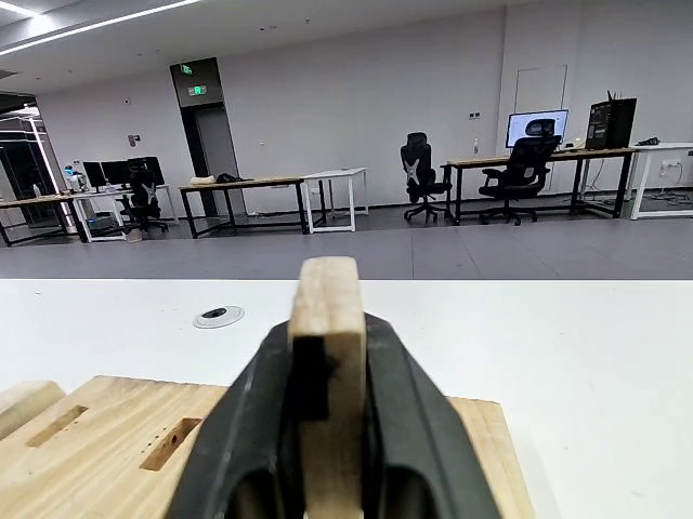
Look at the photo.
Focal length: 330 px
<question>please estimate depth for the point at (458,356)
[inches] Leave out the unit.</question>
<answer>9.6</answer>
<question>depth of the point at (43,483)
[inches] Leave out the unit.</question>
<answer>5.1</answer>
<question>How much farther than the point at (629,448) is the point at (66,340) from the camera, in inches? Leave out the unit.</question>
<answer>6.8</answer>
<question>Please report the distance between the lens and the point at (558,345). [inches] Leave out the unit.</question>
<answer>9.6</answer>
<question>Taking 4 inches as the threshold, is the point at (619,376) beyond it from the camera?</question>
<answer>yes</answer>
